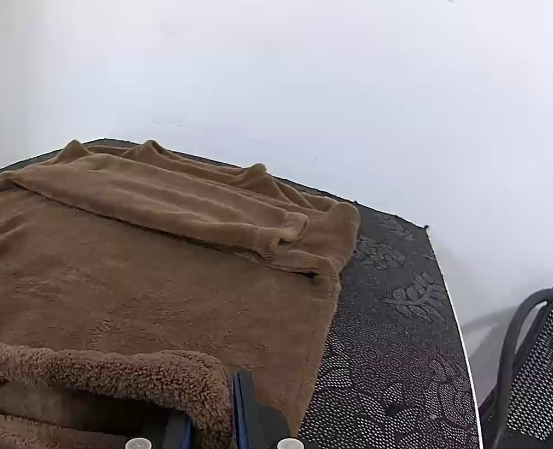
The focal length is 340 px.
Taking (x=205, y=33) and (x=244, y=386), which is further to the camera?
(x=205, y=33)

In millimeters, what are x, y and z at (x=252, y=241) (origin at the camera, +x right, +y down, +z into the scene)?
(-23, 16, 325)

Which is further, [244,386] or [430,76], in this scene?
[430,76]

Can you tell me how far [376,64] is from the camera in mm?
522

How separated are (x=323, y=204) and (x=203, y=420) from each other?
42.6 cm

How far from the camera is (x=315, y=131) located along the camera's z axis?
60.3 cm

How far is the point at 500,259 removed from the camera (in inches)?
22.76

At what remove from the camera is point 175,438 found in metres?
0.069

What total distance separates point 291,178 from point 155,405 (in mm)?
588

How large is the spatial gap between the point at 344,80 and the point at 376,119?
86 mm

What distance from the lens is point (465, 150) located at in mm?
532

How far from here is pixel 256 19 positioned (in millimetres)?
545

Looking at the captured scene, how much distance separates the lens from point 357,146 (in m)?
0.591

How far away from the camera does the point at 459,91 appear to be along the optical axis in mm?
496

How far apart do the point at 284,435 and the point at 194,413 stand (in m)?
0.026

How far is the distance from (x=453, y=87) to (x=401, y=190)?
22.1cm

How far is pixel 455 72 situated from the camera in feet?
1.588

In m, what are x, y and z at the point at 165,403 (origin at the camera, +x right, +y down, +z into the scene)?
(-0.030, 0.050, 0.082)

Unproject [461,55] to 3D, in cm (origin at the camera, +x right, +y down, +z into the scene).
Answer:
(32.8, -30.2, 46.7)

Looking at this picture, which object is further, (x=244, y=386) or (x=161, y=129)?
(x=161, y=129)

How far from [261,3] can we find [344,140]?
29.8cm
